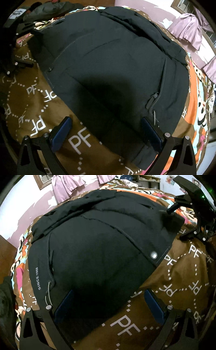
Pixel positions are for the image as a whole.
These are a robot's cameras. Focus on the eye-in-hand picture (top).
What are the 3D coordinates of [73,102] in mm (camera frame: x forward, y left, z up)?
(122, 52, -14)

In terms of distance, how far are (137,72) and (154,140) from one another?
0.123m

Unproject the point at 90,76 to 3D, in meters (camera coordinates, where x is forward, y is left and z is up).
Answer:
(0.136, 0.028, 0.029)

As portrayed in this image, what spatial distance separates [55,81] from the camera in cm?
13.1

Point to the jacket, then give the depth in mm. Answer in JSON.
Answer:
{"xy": [115, 64], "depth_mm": 148}

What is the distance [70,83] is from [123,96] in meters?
0.090

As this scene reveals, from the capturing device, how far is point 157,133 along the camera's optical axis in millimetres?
70

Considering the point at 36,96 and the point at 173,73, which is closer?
the point at 36,96

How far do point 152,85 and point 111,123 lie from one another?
108 millimetres

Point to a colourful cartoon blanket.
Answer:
[199,102]

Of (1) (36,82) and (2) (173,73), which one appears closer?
(1) (36,82)

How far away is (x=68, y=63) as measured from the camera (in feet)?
0.472

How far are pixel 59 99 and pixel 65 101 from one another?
15mm

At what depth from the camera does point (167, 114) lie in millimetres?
129

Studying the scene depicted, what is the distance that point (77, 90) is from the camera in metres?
0.129

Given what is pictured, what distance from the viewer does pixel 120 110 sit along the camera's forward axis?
12.3cm

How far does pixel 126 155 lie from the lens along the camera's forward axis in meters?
0.100

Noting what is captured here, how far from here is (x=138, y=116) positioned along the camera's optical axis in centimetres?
12.2

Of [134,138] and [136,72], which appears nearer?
[134,138]
